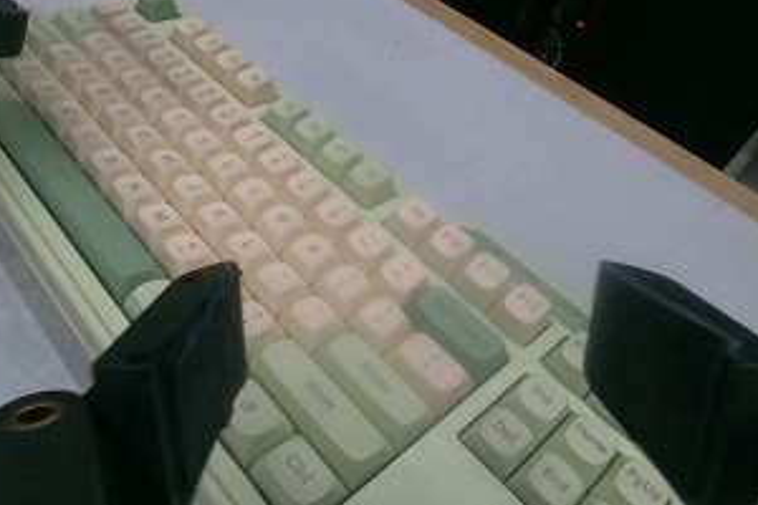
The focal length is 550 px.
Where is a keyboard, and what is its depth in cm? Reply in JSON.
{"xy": [423, 463], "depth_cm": 16.2}
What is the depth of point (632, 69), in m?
1.68
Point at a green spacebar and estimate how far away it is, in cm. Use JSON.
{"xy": [122, 263], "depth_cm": 18.2}
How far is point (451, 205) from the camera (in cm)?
30.0
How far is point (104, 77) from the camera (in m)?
0.26
